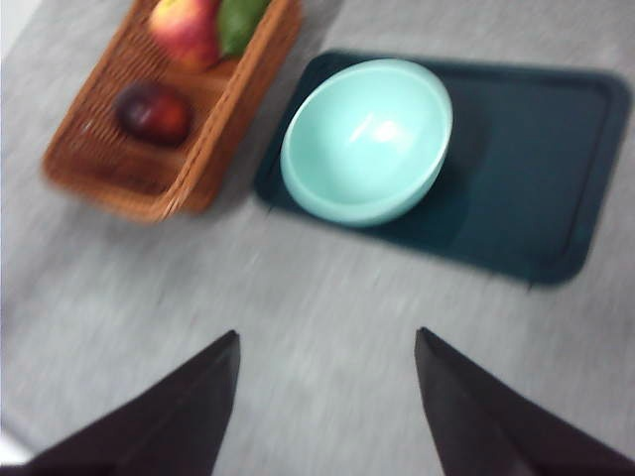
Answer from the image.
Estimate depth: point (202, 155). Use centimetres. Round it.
36 centimetres
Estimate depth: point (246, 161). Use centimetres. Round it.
42 centimetres
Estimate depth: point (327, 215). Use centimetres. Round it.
31 centimetres
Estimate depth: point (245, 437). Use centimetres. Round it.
33 centimetres
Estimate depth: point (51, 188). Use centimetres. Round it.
51 centimetres
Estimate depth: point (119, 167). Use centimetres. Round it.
47 centimetres
